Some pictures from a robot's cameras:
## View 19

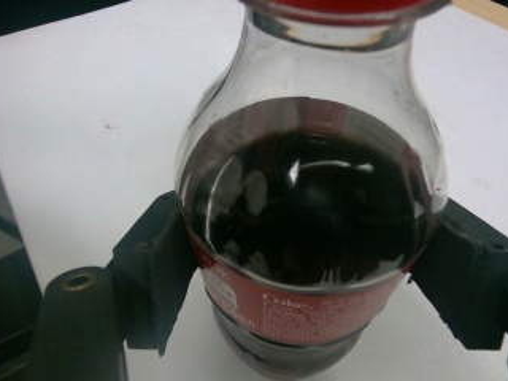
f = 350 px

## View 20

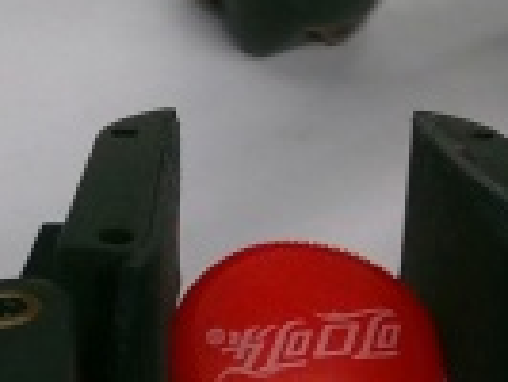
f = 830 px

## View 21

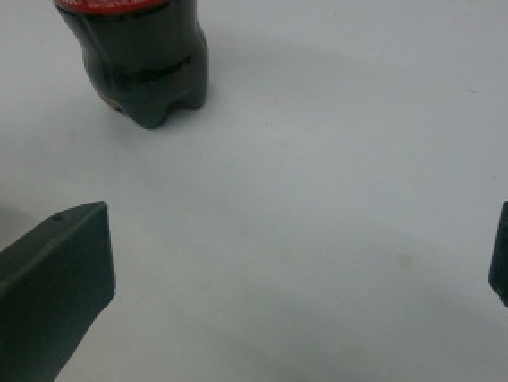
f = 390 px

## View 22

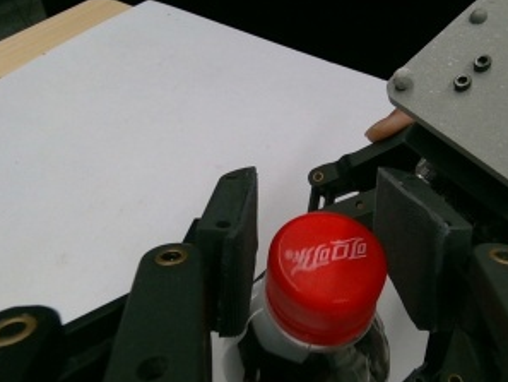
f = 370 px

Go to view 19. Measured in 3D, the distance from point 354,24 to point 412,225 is 43 mm.
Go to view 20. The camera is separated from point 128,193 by 90 mm.
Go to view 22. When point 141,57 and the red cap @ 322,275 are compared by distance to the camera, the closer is the red cap @ 322,275.
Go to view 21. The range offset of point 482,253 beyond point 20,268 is 90 mm.
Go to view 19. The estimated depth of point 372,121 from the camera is 67 mm.
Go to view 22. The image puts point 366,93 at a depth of 468 mm.
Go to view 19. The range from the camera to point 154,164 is 260 mm.
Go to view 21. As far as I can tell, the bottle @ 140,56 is 169 mm from the camera.
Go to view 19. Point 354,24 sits 63 mm from the camera.
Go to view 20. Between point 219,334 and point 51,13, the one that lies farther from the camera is point 51,13.
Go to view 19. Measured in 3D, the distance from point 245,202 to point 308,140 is 18 mm.
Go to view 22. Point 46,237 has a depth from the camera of 315 mm.
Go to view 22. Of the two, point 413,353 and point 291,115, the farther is point 291,115.
